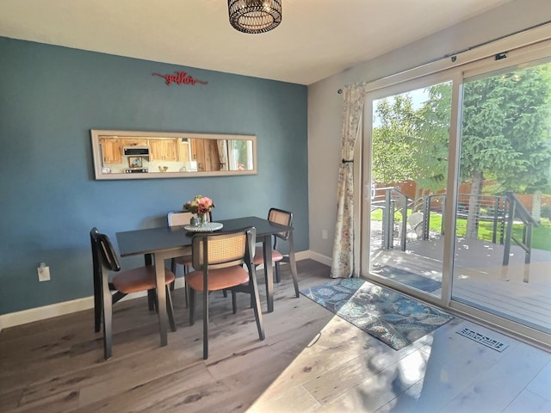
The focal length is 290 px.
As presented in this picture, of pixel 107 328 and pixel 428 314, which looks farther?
pixel 428 314

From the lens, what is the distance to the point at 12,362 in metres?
2.03

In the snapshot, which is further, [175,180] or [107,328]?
[175,180]

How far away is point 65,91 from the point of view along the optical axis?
2557mm

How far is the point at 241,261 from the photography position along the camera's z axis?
7.23 feet

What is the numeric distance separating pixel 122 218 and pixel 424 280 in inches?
125

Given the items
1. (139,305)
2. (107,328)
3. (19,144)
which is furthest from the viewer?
(139,305)

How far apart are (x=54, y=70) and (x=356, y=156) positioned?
118 inches

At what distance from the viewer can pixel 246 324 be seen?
246 cm

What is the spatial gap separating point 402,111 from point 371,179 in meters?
0.76

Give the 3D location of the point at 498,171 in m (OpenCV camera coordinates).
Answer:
(1.76, -0.28, 2.28)

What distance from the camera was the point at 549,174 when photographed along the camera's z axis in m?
2.00

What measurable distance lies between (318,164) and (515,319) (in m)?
2.54

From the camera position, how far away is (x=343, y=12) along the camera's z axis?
2.07 meters

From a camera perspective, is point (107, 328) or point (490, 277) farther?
point (490, 277)

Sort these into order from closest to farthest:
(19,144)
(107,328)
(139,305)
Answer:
(107,328), (19,144), (139,305)

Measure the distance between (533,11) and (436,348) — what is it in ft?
7.79

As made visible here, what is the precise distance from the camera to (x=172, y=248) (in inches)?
81.5

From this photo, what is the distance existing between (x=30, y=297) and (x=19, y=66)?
6.51 ft

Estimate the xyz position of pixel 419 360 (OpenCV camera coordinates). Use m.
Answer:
(0.97, 1.03, 1.93)

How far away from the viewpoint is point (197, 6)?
6.38 ft

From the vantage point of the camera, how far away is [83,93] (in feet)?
8.61

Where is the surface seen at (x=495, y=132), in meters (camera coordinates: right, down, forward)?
(1.73, -0.59, 2.26)
